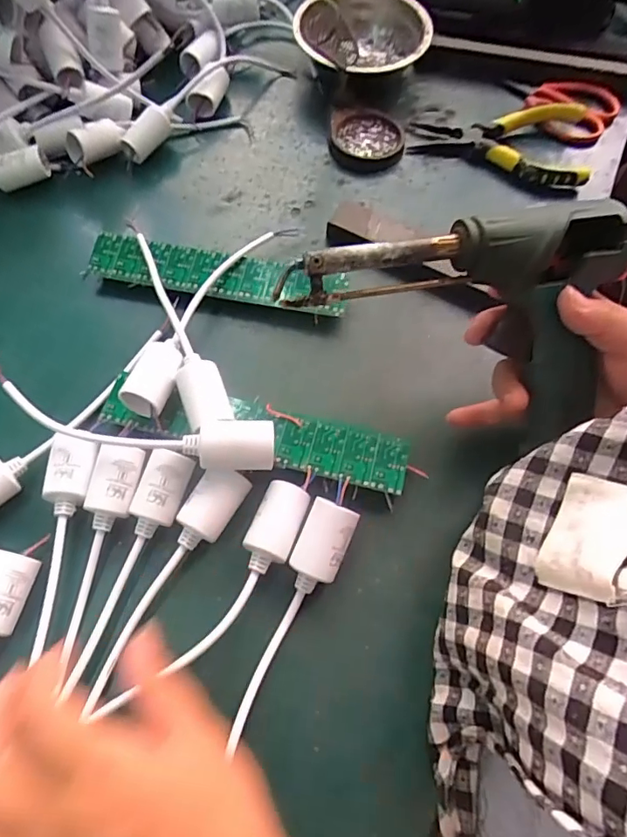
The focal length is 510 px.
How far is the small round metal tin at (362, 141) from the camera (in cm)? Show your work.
Edge pixels: (328, 141), (405, 141)
Actual size across the line of sight: about 7.0 cm
Size in the image = 405 - 328 = 77 px
Distance = focal length * actual size / size in the image = 510 * 7.0 / 77 = 46.4 cm
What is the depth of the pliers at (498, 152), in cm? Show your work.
Edge pixels: (410, 123), (580, 123)
Actual size across the line of sight: about 15.3 cm
Size in the image = 580 - 410 = 170 px
Distance = focal length * actual size / size in the image = 510 * 15.3 / 170 = 45.9 cm
